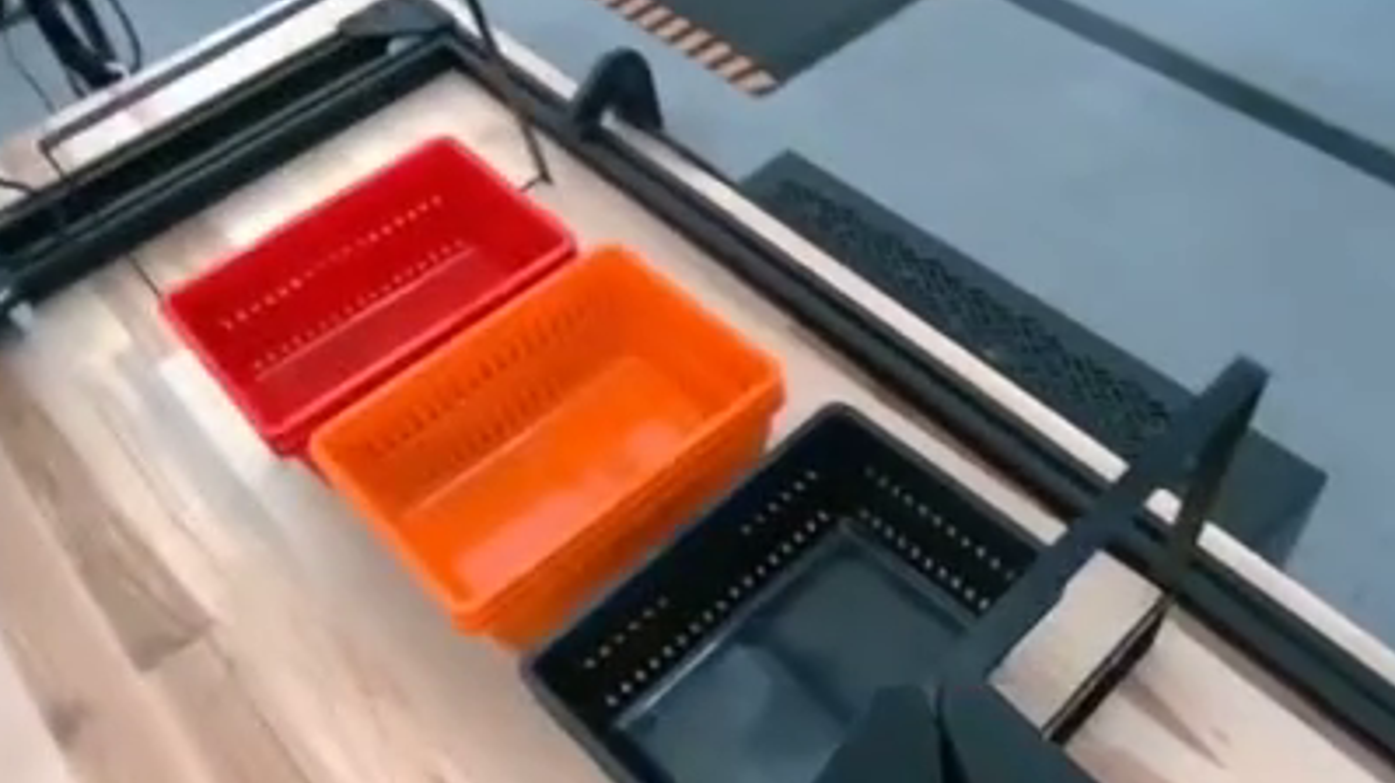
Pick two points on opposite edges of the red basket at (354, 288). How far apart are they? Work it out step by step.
True size ≈ 15.9 cm
Opposite edges: (220, 384), (503, 178)
Size in the image = √((503 - 220)² + (384 - 178)²) = 350 px
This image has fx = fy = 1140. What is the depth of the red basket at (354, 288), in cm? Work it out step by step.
Distance from the camera = focal length × true size / size in the image = 1140 × 15.9 / 350 = 51.8 cm
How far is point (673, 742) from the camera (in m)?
0.434
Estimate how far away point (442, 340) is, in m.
0.481
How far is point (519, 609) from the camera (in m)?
0.412
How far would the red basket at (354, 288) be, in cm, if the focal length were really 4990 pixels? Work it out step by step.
Distance from the camera = focal length × true size / size in the image = 4990 × 15.9 / 350 = 226.7 cm
